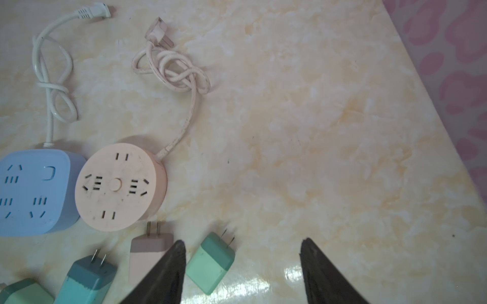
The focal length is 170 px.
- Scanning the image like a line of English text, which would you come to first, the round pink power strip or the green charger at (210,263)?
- the round pink power strip
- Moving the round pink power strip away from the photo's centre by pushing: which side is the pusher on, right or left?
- right
